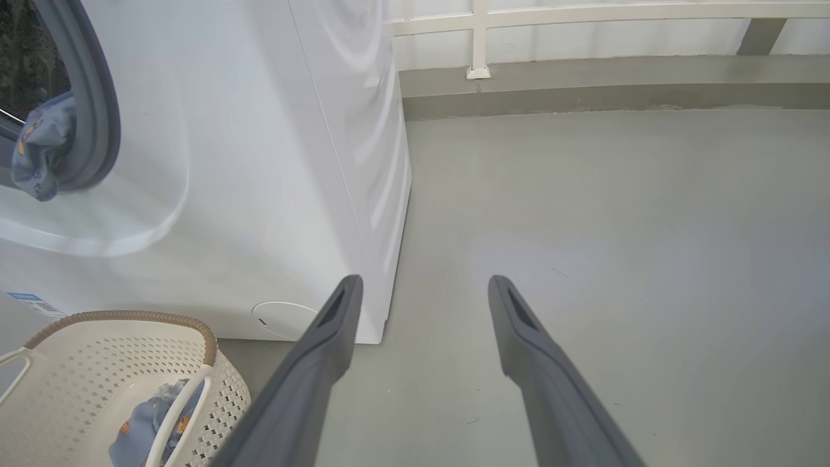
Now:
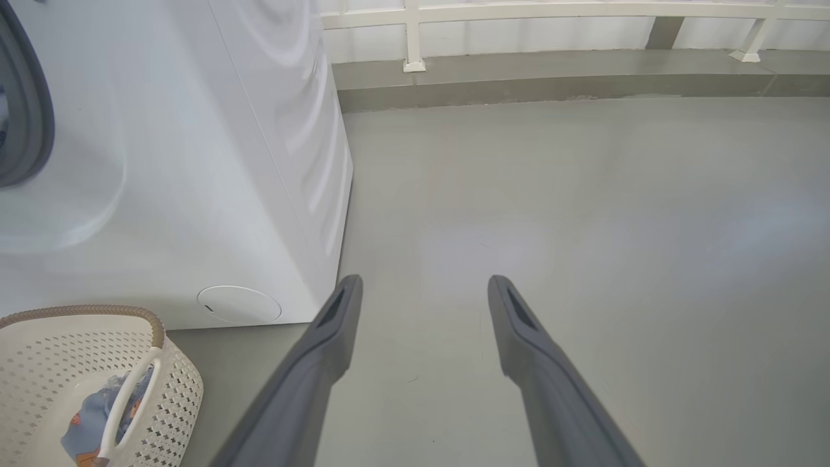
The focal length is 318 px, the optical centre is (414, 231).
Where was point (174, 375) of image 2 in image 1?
[223, 393]
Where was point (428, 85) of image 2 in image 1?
[493, 92]
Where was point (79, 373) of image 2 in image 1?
[134, 375]
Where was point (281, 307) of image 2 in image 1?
hidden
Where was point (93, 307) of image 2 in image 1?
[150, 314]
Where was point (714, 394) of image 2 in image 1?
out of view
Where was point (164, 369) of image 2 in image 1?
[214, 387]
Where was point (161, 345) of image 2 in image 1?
[212, 362]
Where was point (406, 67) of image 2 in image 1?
[470, 74]
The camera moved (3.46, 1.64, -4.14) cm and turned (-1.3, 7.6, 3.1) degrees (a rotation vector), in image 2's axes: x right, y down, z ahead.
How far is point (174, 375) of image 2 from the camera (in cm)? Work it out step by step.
In image 1: (223, 393)
Lens distortion: too large to triangulate
Depth ≈ 36.0 cm
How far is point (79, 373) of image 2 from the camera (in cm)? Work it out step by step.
In image 1: (134, 375)
Lens distortion: too large to triangulate
Depth ≈ 44.4 cm
